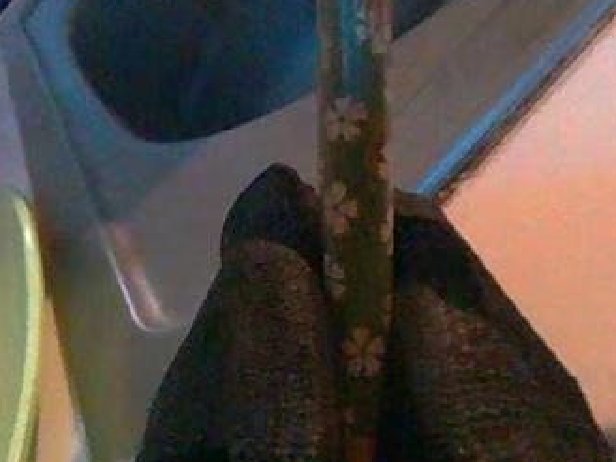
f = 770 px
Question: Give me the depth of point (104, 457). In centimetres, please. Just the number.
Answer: 13.9

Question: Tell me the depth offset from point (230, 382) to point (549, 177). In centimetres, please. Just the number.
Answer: 4.6

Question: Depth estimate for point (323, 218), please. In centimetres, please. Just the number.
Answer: 7.3

